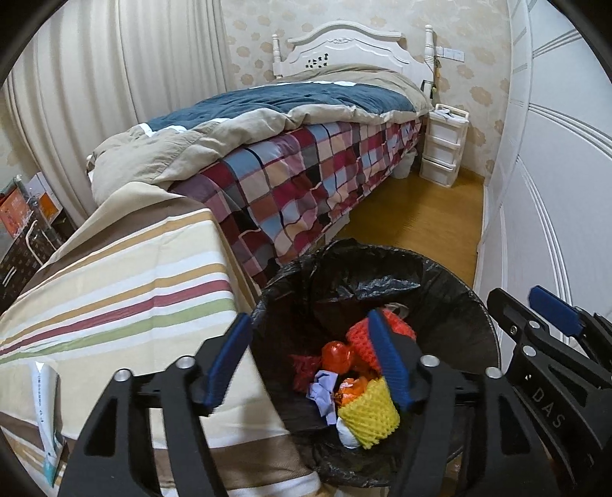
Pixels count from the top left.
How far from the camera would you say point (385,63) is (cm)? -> 130.3
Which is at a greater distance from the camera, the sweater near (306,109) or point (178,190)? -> Not found
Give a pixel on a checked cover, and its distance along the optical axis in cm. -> (306,168), 58.7 cm
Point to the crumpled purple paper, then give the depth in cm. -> (323,392), 24.6 cm
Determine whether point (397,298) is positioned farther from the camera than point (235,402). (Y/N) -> Y
